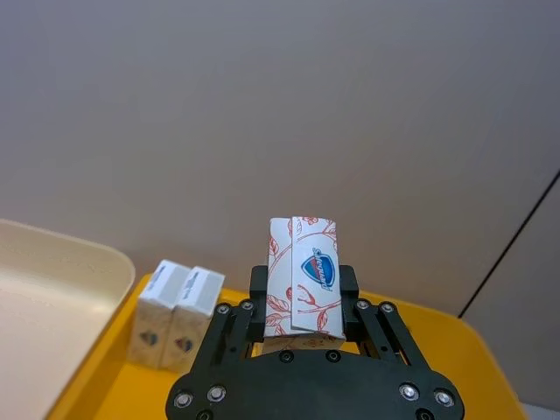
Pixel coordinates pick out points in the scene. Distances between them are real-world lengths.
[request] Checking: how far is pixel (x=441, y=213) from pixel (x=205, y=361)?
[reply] around 11.7 in
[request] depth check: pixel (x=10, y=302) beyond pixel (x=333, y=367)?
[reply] yep
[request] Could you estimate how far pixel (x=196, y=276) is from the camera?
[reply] around 14.1 in
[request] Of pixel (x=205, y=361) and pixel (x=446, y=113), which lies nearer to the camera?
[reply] pixel (x=205, y=361)
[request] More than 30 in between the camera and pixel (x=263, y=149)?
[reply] nope
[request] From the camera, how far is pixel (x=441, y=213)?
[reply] around 13.7 in
